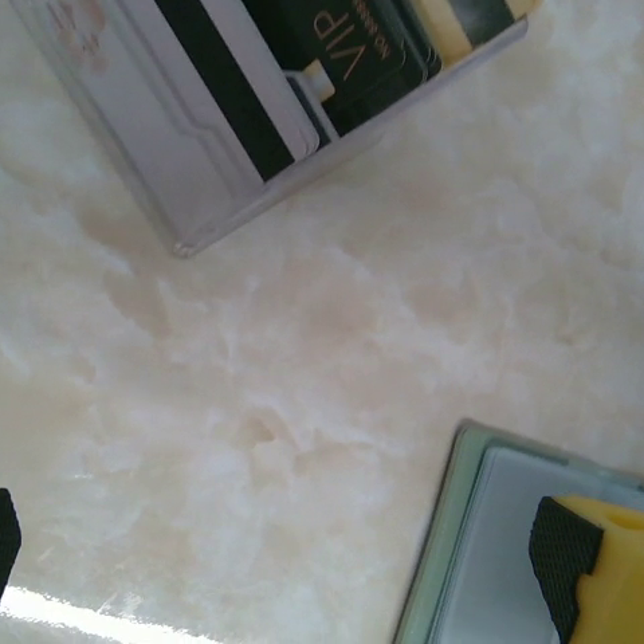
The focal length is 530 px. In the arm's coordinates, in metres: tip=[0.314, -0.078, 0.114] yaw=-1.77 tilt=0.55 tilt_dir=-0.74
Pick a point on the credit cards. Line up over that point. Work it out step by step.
Credit cards: pixel (366, 61)
Where the gripper would land: (187, 423)
Error right in the image ≈ 0.041 m
Error up in the image ≈ 0.111 m
Image right, in the arm's axes = (cos(yaw), sin(yaw)) = (cos(-1.77), sin(-1.77)) = (-0.198, -0.980)
Image up, in the arm's axes = (-sin(yaw), cos(yaw)) = (0.980, -0.198)
Move = error right × image right + error up × image up = 0.041 × (-0.198, -0.980) + 0.111 × (0.980, -0.198) = (0.101, -0.062) m
New position = tip + move = (0.314, -0.078) + (0.101, -0.062) = (0.415, -0.140) m
Length of the move = √(0.101² + (-0.062)²) = 0.119 m
Lined up already (within 0.02 m)? 0.119 ≥ 0.02, so no
